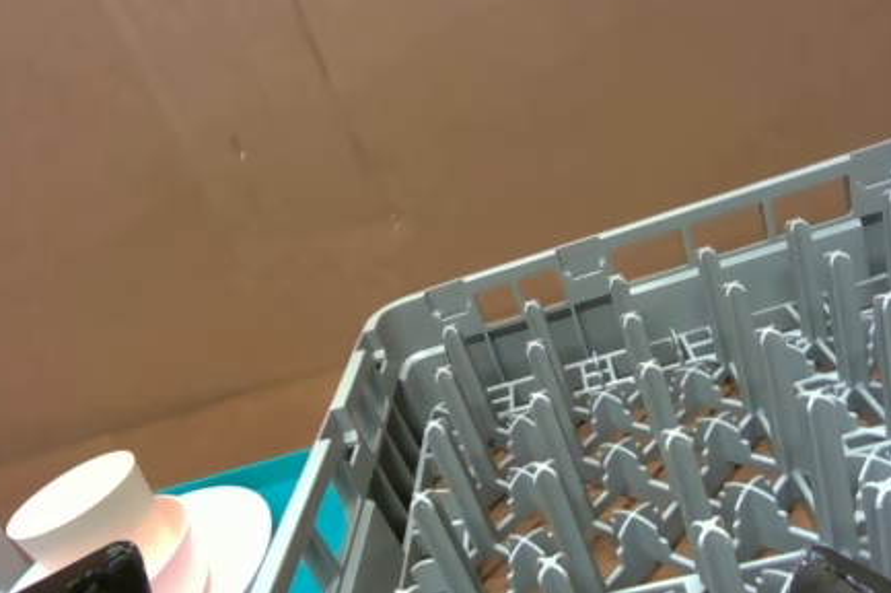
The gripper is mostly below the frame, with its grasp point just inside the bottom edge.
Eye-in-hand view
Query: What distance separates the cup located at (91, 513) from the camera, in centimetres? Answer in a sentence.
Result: The z-distance from the camera to the cup located at (91, 513) is 36.8 centimeters.
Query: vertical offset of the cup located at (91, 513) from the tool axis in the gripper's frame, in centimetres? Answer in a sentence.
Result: The TCP, moving up or down in the gripper's own frame to center on the cup located at (91, 513), needs to go 17.2 centimeters down.
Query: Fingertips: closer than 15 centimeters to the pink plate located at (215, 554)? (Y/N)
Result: N.
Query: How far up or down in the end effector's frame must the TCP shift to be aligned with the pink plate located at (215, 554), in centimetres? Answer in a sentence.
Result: The up/down move of the end effector in its own frame that lines it up with the pink plate located at (215, 554) is 21.5 centimeters down.
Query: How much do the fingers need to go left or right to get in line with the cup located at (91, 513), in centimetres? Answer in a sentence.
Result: To be in line with the cup located at (91, 513), the fingertips should slide 20.9 centimeters left.
